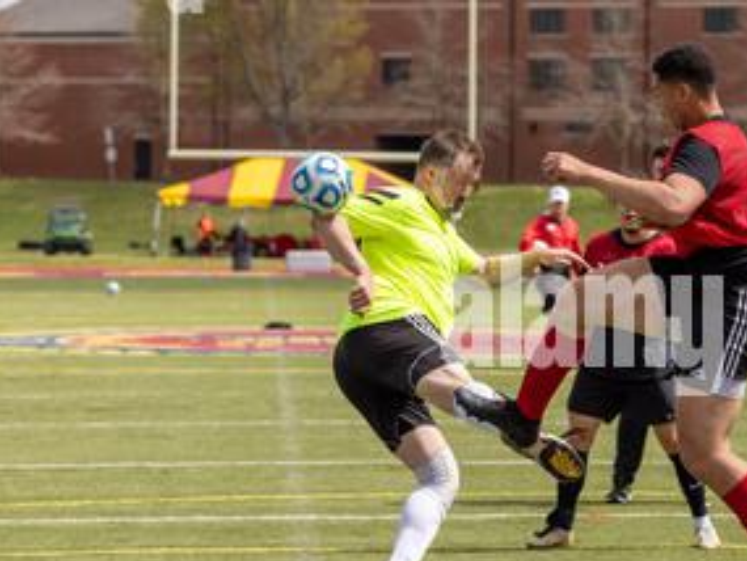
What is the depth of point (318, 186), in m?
10.797
